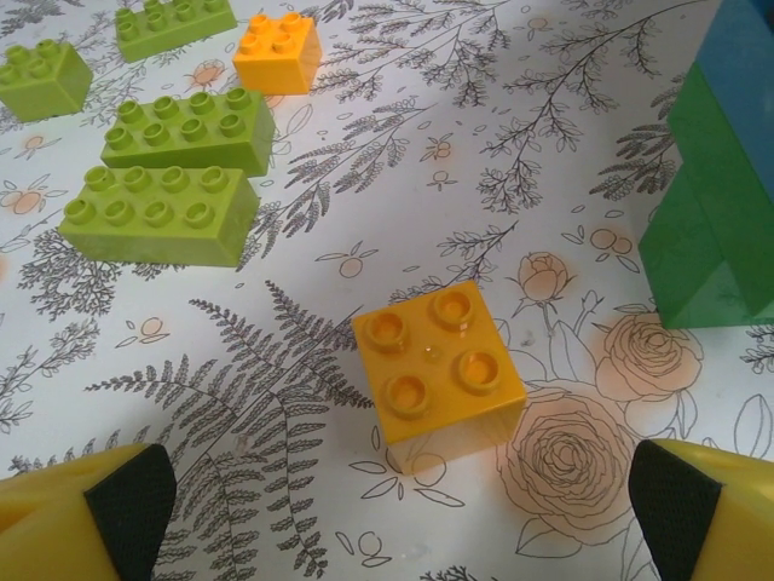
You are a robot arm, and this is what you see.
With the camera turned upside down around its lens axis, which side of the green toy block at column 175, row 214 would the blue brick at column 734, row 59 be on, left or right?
left

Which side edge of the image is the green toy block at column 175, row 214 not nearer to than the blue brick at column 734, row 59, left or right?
right

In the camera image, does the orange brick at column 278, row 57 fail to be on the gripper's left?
no

